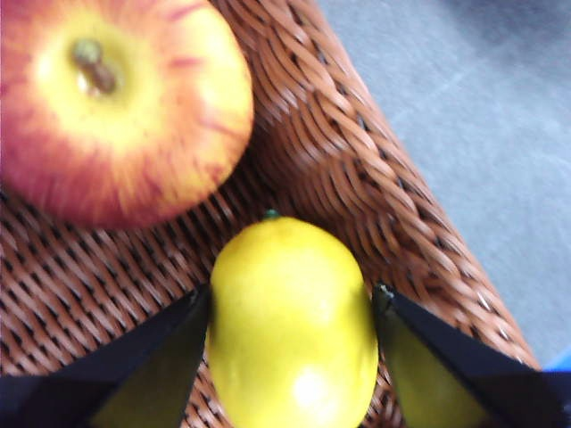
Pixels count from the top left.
jaw tip to the lemon at x=290, y=325 distance: 1.0 inches
